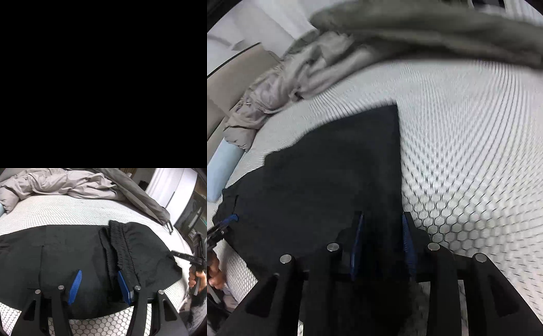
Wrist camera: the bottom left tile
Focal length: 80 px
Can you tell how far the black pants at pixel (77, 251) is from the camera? 0.182 metres
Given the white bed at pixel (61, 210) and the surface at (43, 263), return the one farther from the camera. the white bed at pixel (61, 210)
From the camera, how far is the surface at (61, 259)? 0.157 metres
